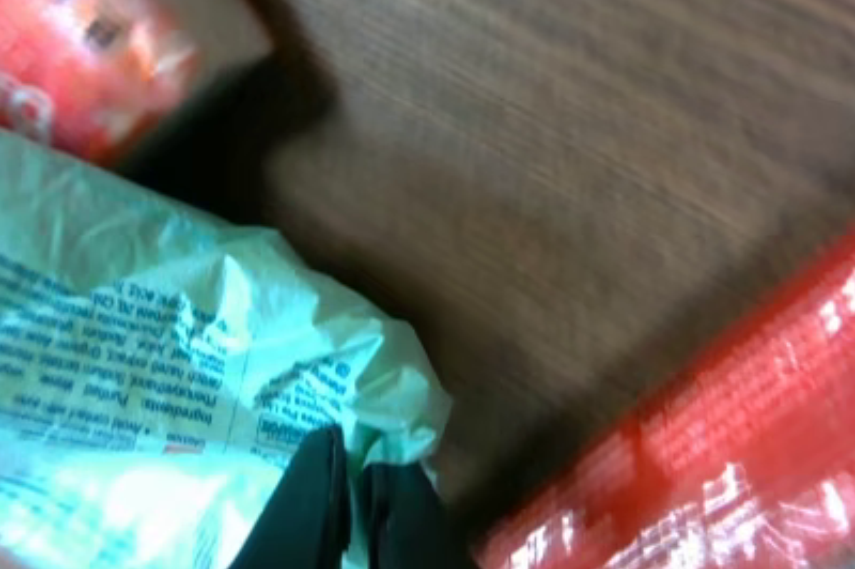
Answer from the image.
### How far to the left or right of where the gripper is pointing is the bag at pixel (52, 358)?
Left by 1.5 in

